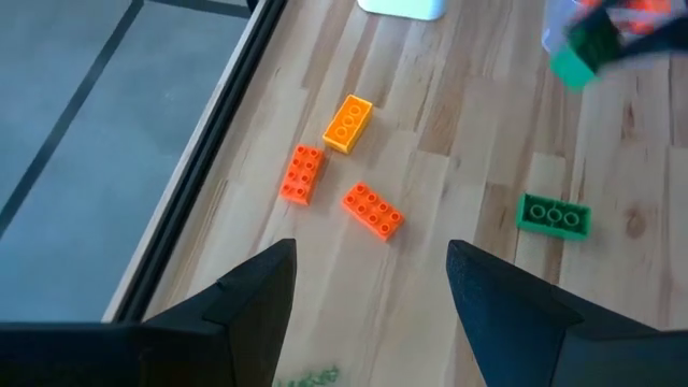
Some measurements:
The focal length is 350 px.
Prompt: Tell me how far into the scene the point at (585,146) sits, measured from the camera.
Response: 38.7 centimeters

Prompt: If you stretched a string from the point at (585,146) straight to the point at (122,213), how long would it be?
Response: 151.8 centimeters

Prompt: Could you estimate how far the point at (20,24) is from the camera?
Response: 177.9 centimeters

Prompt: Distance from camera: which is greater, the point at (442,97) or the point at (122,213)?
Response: The point at (122,213)

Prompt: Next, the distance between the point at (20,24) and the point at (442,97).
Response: 237.1 centimeters

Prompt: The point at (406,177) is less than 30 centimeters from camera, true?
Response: No

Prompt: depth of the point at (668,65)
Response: 40.8 centimeters

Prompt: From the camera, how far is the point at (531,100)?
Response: 41.3 centimeters

